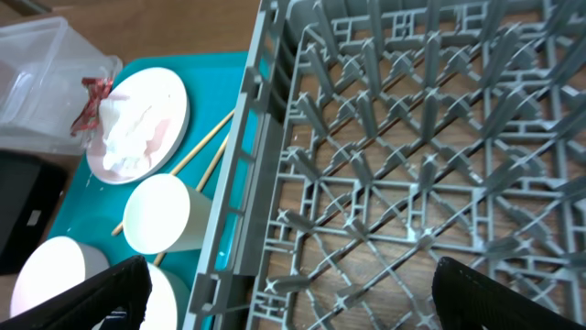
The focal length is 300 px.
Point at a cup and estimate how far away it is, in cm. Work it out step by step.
Location: (160, 215)
Edges: (157, 253), (175, 176)
Span in pixels = √((175 - 157)² + (253 - 176)²) = 79 px
Actual span ≈ 7.3 cm
Depth = focal length × actual span / span in pixels = 300 × 7.3 / 79 = 27.7 cm
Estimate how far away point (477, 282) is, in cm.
7.4
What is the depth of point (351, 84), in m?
0.346
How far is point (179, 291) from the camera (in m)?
0.315
